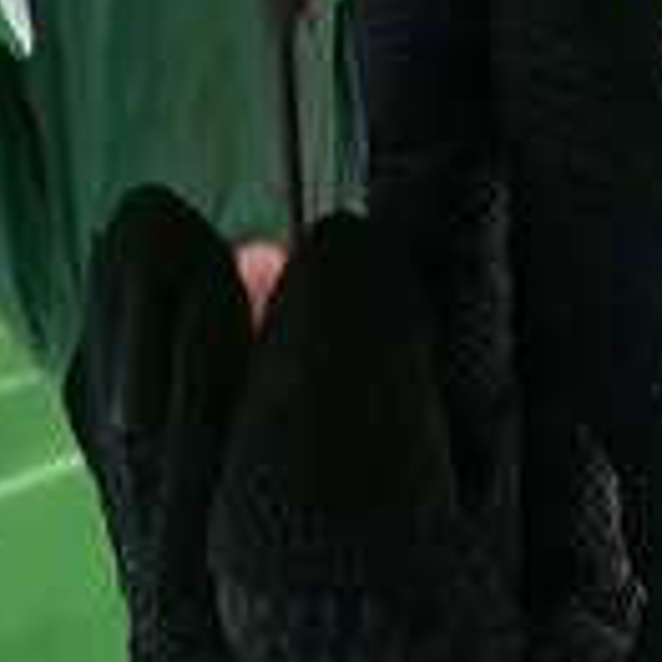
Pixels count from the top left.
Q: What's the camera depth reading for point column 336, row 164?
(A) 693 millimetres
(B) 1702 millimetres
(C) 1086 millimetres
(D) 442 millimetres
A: A
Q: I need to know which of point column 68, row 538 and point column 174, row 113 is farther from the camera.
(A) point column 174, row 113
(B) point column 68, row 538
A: B
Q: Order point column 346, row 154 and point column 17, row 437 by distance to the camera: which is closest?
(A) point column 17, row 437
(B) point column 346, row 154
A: B
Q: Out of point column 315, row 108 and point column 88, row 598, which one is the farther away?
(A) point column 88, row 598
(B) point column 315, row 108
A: A
